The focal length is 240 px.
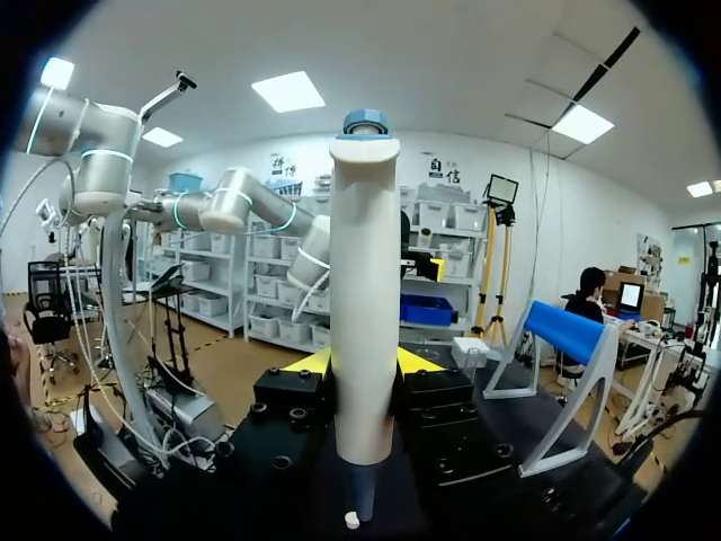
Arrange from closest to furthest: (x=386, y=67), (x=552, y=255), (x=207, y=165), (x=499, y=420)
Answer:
(x=499, y=420) → (x=386, y=67) → (x=552, y=255) → (x=207, y=165)

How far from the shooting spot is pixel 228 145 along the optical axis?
2.988 meters

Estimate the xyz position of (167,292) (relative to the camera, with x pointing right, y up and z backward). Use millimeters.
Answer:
(-1291, -191, -1144)

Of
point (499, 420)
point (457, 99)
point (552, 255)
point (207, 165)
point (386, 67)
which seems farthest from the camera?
point (207, 165)

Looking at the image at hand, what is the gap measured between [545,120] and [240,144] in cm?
401.6

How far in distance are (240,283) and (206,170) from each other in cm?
212.1

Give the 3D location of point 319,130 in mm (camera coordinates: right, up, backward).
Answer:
(-594, 1722, -2699)

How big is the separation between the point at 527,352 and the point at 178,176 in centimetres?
518.5

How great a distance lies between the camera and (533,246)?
2282 mm

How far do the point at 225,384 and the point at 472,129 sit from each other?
3.502 m

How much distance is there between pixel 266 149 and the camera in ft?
9.354

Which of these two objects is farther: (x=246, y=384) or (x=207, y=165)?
(x=207, y=165)

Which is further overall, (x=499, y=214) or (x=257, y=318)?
(x=257, y=318)

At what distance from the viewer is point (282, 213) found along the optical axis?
0.719 m

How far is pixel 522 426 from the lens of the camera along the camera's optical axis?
1.110 feet

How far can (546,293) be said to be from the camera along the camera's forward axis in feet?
7.420

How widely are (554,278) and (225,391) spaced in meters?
3.585

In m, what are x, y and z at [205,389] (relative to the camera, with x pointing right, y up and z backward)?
(-1.210, -0.956, -1.312)

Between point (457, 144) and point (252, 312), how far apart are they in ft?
10.266

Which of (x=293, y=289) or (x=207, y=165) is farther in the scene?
(x=207, y=165)

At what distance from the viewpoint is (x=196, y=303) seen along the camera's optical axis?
102.47 inches

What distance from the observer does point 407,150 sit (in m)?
2.533

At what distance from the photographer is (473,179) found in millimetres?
2410
